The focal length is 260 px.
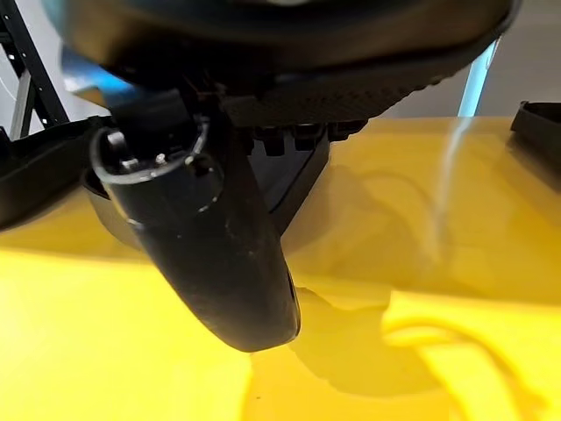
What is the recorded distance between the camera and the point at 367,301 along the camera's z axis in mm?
152

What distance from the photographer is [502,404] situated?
0.342 feet

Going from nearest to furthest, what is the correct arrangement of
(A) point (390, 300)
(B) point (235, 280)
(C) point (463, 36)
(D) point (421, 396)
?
(C) point (463, 36)
(B) point (235, 280)
(D) point (421, 396)
(A) point (390, 300)

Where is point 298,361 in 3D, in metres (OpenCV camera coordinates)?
(0.008, 0.068, 0.125)

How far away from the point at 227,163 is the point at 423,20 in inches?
1.59

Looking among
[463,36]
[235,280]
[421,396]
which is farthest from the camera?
[421,396]

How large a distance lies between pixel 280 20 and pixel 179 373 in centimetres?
14.3

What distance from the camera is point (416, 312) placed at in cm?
14.3

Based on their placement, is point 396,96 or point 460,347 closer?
point 396,96

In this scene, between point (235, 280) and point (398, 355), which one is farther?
point (398, 355)

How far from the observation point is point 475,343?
0.419ft

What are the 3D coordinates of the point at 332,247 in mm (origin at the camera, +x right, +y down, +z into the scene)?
(39, 22, 196)

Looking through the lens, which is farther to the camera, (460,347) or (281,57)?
(460,347)

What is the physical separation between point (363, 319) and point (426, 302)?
0.127ft

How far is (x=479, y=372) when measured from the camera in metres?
0.116

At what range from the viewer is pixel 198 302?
0.066 meters

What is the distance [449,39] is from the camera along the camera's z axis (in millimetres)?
42

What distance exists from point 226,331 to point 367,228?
0.163m

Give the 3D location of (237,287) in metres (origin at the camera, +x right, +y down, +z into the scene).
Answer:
(-0.011, 0.017, 0.065)

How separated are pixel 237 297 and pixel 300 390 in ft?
0.247

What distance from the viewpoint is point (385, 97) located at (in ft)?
0.192

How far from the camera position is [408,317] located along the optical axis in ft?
0.465

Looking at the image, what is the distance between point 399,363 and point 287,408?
0.055m
